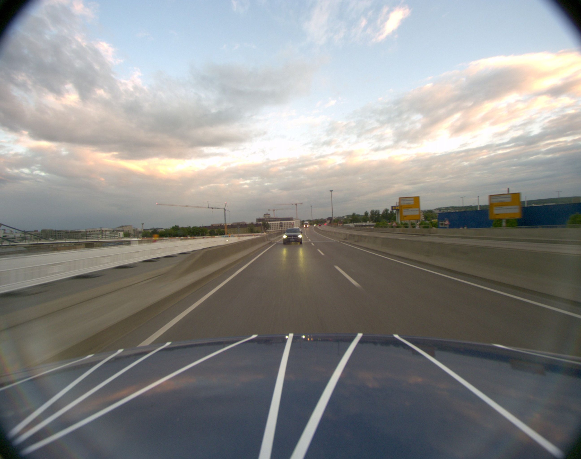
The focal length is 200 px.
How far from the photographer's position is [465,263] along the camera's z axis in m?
6.78

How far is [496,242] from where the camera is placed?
14.6 metres

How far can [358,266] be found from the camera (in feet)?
28.3

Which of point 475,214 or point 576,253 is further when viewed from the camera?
point 475,214

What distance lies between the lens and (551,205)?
43.5 metres

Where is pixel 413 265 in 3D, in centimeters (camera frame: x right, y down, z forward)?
(506, 138, 849)

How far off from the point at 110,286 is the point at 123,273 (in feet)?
8.99

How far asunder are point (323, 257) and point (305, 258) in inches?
41.5

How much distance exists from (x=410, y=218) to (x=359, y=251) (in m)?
21.6

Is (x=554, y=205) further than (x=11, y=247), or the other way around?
(x=554, y=205)

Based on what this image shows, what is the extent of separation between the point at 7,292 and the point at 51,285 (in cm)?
113

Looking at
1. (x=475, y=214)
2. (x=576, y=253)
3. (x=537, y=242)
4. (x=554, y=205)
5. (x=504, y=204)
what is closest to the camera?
(x=576, y=253)

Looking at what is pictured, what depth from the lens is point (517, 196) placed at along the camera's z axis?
2795cm

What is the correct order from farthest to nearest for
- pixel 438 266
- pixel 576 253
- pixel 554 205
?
pixel 554 205, pixel 576 253, pixel 438 266

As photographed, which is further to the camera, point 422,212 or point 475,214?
point 475,214

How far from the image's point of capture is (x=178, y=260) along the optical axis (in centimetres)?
1330

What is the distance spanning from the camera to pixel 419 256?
9.28 m

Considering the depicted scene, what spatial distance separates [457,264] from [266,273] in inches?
266

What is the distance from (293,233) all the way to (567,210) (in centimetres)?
5880

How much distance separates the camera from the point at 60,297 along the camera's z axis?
5806 millimetres

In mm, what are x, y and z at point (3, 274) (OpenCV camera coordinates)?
(-7627, 1131, 5394)

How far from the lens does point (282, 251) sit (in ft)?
48.3

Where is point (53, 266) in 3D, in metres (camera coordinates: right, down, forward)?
(-7.80, 1.13, 6.69)
